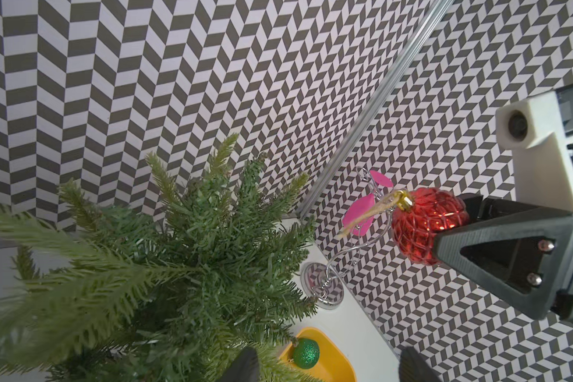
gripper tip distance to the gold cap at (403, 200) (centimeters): 12.0
